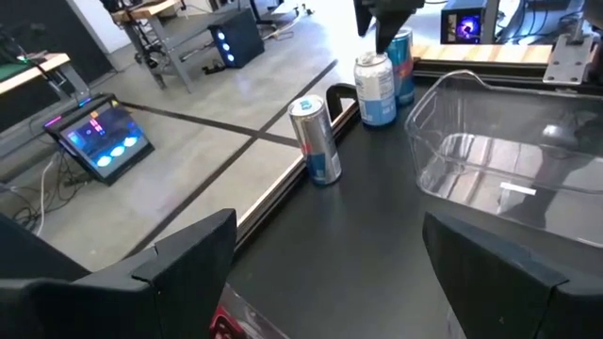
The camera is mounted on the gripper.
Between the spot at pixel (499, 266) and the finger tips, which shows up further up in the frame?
The finger tips
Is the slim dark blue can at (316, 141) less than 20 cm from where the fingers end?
Nope
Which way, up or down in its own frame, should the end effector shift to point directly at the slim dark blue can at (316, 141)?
Down
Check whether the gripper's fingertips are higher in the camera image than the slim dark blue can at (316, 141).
Nope
